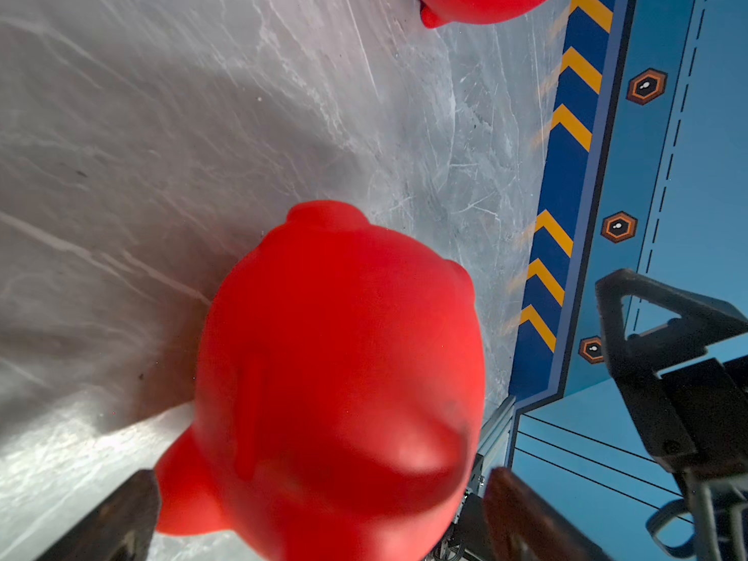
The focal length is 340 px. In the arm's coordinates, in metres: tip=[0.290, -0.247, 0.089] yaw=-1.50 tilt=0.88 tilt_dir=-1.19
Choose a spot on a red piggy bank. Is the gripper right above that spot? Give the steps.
Red piggy bank: pixel (323, 455)
Spot straight below the gripper: (325, 487)
Gap right in the image ≈ -0.007 m
Gap up in the image ≈ 0.016 m
Image right, in the arm's axes = (cos(yaw), sin(yaw)) = (cos(-1.50), sin(-1.50)) = (0.071, -0.997)
Image up, in the arm's axes = (-sin(yaw), cos(yaw)) = (0.997, 0.071)
Move = gap right * image right + gap up * image up = -0.007 * (0.071, -0.997) + 0.016 * (0.997, 0.071) = (0.015, 0.008) m
New position = tip + move = (0.290, -0.247) + (0.015, 0.008) = (0.305, -0.239) m
Length of the move = sqrt(0.015^2 + 0.008^2) = 0.017 m
Lined up (within 0.02 m)? 0.017 < 0.02, so yes
